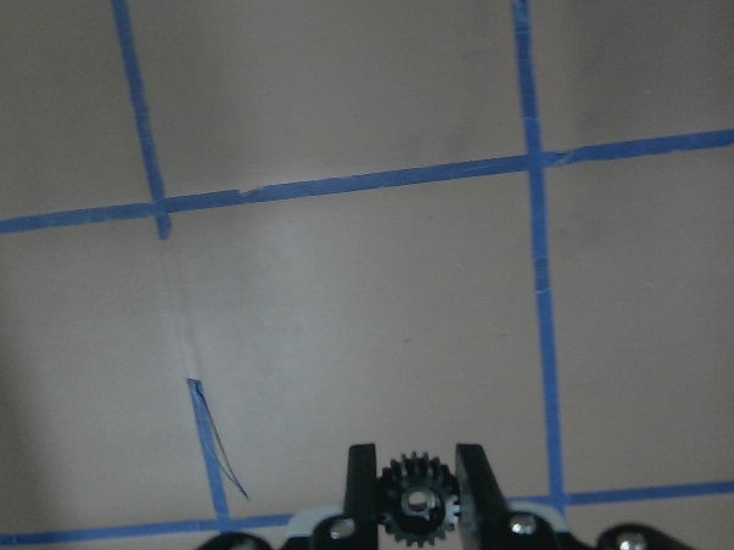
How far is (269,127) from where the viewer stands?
1.193 ft

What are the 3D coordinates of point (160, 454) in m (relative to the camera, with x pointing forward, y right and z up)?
(0.417, -0.152, -0.132)

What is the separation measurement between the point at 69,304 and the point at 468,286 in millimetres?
276

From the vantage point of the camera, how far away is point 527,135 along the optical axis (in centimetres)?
35.5

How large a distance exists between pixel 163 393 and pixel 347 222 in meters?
0.182

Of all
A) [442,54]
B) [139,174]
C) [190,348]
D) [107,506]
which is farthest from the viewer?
[107,506]

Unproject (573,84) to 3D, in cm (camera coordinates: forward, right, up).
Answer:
(34.7, 12.7, 11.7)

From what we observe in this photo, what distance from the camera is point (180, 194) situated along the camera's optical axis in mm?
376

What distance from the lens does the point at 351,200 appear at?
0.371 metres

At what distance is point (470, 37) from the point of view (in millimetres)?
345

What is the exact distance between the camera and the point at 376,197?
369 millimetres

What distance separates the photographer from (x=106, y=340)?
1.313 ft

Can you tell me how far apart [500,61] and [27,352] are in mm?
379

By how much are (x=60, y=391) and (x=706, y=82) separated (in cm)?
47.9

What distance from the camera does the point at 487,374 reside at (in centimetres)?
39.1

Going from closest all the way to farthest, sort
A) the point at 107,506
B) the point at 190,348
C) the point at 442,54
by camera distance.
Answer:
the point at 442,54, the point at 190,348, the point at 107,506

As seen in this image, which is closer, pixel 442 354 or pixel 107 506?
pixel 442 354

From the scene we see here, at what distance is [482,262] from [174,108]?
223 millimetres

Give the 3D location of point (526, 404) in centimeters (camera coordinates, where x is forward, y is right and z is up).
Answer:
(39.4, 11.2, -9.1)

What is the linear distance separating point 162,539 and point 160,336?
0.534 ft

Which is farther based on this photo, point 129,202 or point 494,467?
point 494,467

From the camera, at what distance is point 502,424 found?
1.306 ft

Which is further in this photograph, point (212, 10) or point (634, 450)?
point (634, 450)
